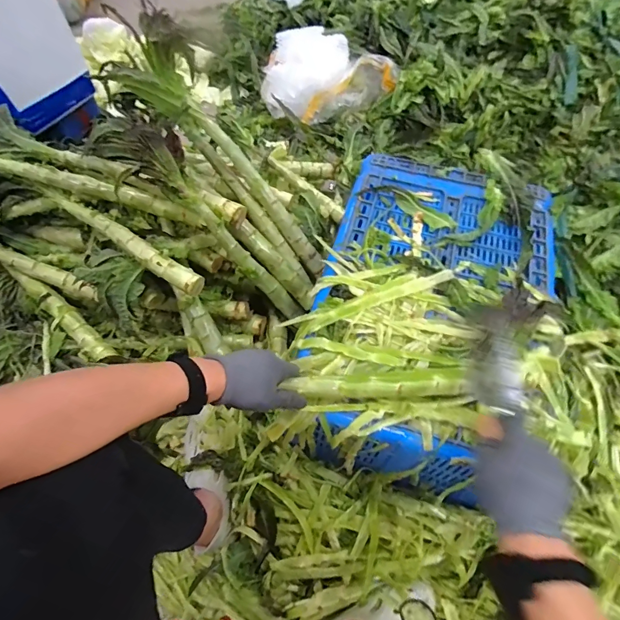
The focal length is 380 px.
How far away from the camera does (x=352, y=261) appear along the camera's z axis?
2.182 ft

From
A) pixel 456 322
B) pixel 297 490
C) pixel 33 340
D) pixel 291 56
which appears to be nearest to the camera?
pixel 456 322

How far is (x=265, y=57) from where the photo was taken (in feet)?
5.091

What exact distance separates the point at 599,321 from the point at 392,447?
623 millimetres

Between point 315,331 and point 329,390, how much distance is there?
0.111 m

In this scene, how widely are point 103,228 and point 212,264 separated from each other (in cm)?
23.3

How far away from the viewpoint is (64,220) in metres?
1.063

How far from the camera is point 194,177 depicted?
32.84 inches

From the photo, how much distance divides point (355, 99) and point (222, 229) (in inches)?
37.19

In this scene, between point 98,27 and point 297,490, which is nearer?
point 297,490

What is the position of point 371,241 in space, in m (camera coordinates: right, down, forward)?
(0.111, -0.122, 0.689)

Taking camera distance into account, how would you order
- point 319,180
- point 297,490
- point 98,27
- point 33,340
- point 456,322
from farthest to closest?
point 98,27 > point 319,180 > point 33,340 > point 297,490 > point 456,322

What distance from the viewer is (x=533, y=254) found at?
0.683 meters

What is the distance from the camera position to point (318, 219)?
0.988 meters

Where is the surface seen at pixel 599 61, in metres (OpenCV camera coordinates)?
(0.984, -0.840, 1.313)

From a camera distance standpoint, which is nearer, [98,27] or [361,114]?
[361,114]

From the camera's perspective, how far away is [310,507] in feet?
2.152

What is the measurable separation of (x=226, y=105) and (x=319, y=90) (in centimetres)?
45.4

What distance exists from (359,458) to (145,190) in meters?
0.697

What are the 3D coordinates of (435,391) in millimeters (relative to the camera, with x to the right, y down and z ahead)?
(175, 115, 526)

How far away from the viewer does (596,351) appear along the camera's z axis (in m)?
0.840

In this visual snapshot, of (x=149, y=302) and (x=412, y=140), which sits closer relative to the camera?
(x=149, y=302)

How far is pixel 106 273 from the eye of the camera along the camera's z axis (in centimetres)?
79.8
